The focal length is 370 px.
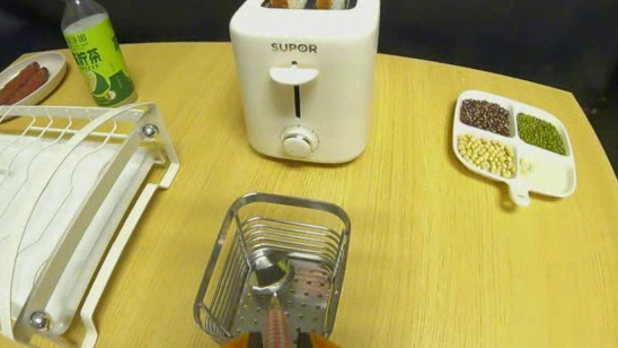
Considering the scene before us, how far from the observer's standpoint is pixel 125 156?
0.915ft

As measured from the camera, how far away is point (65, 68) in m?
0.512

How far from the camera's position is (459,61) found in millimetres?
624

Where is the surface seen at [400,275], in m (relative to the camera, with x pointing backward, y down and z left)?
(-0.269, 0.088, -0.072)

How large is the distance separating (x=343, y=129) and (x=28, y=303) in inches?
11.31

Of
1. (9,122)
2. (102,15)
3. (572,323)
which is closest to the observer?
(572,323)

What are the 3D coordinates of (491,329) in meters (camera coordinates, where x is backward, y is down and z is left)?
(-0.231, 0.130, -0.140)

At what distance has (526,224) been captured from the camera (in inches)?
11.70

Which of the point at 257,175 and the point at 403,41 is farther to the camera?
the point at 403,41

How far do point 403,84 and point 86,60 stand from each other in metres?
0.394

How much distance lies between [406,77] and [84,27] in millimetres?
407

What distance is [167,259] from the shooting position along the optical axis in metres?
0.283

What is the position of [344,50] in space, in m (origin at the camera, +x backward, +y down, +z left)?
(-0.261, -0.106, -0.027)

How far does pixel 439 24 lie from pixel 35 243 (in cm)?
68.6

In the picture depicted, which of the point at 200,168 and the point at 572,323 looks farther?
the point at 200,168

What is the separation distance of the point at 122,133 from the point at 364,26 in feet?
0.955

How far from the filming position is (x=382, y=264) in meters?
0.276

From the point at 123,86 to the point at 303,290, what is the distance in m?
0.362

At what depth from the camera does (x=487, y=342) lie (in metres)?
0.223

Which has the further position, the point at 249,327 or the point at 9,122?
the point at 9,122

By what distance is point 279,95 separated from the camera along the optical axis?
296 millimetres

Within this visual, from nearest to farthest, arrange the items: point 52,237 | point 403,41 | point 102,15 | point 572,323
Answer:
point 572,323 → point 52,237 → point 102,15 → point 403,41

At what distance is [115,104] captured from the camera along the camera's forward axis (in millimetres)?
423
